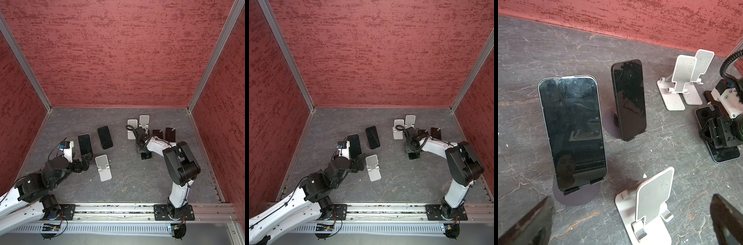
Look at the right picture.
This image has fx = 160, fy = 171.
### How far do the fingertips need to slide left or right to match up with the dark round-based stand @ (577, 197)? Tell me briefly.
About 0.093 m to the left, I think.

### how far ahead along the gripper direction is the empty white folding stand @ (652, 193)
Tell me briefly.
Around 0.084 m forward.

### Is the matching stand @ (611, 130) inside 0.2 m of the manipulator's finger tips?
No.

